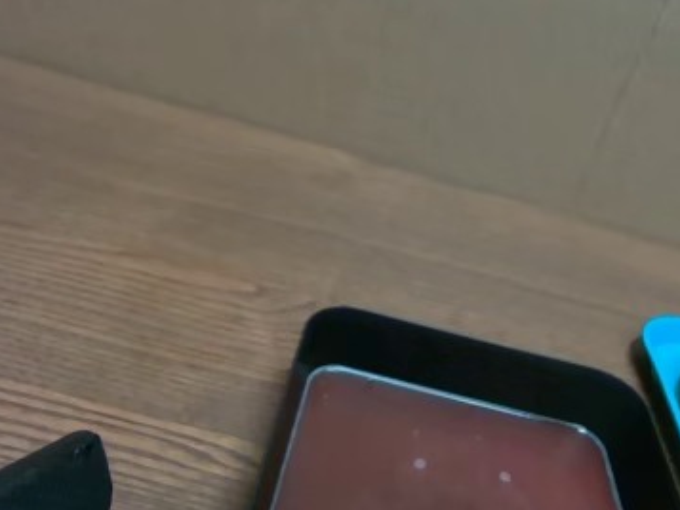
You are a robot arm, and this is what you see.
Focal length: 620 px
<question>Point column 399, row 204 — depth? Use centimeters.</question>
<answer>About 53.8cm.</answer>
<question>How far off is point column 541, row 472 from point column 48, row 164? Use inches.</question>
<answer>About 15.6in.</answer>
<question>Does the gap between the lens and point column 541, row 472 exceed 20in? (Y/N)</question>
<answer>N.</answer>
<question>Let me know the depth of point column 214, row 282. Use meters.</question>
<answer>About 0.397m.</answer>
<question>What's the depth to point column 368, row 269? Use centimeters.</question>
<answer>About 44.5cm.</answer>
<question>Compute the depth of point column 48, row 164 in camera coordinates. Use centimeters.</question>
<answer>About 47.4cm.</answer>
